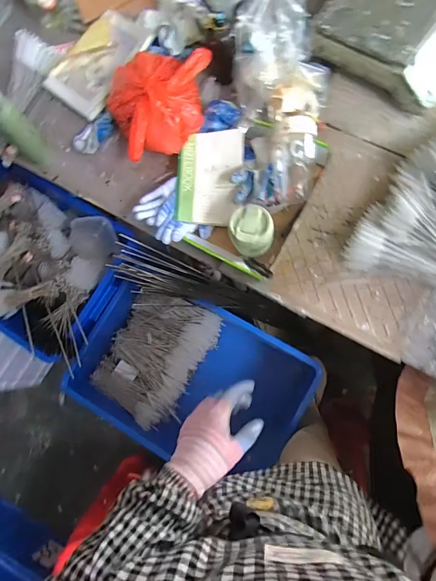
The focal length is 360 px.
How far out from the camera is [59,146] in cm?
83.8

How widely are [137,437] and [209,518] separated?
1.752ft

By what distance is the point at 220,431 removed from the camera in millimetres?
463

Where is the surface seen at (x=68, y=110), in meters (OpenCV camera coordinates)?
(-0.361, -0.435, 0.862)

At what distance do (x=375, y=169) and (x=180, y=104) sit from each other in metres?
0.42

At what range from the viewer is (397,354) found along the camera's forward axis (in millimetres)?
690

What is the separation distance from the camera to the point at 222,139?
2.422 feet

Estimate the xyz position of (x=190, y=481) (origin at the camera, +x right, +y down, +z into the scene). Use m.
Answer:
(-0.033, 0.228, 0.427)

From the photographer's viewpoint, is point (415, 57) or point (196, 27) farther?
point (196, 27)

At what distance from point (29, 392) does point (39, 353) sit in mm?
654

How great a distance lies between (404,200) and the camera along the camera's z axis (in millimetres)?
660

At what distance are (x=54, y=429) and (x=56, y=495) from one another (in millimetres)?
239

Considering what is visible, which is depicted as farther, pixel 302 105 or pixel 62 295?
pixel 62 295

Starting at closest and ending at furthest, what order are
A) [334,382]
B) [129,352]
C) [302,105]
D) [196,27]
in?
[302,105] < [196,27] < [129,352] < [334,382]

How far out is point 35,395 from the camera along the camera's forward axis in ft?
4.60

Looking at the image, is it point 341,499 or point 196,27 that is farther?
point 196,27

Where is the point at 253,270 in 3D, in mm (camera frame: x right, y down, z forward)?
(70, -38, 697)

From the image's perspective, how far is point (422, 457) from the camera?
2.139ft

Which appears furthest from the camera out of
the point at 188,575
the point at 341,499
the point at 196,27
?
the point at 196,27

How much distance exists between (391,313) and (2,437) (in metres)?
1.47

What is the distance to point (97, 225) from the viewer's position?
0.96 m

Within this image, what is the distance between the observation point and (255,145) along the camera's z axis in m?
0.74

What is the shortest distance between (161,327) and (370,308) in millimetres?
585
